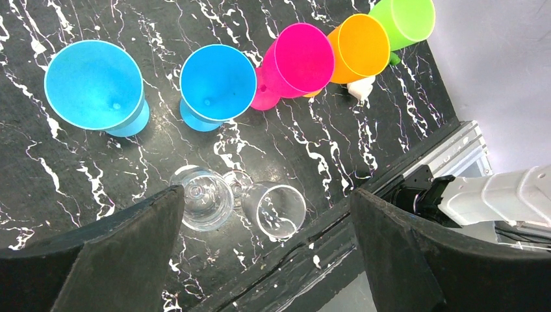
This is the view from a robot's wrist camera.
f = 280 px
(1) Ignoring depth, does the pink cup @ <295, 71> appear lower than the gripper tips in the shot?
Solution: nope
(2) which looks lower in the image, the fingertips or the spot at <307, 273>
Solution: the spot at <307, 273>
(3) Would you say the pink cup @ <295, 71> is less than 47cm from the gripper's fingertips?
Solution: yep
